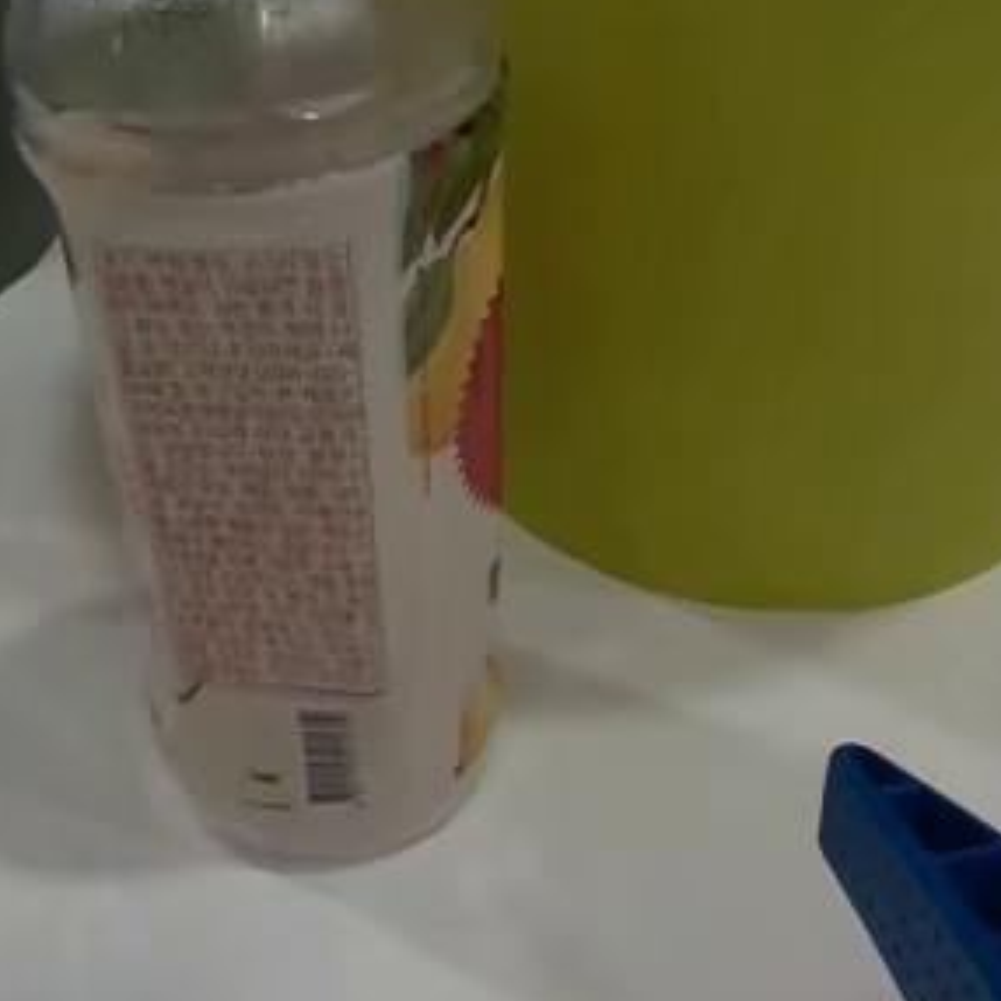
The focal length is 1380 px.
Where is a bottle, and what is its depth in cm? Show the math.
Pixel: (274, 225)
Endpoints: (53, 203), (501, 147)
Size in pixels = √((501 − 53)² + (203 − 147)²) = 451 px
Actual size ≈ 5.9 cm
Depth = focal length × actual size / size in pixels = 1380 × 5.9 / 451 = 18.1 cm
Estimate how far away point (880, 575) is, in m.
0.28
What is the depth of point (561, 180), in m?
0.24
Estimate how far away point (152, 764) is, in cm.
27.2
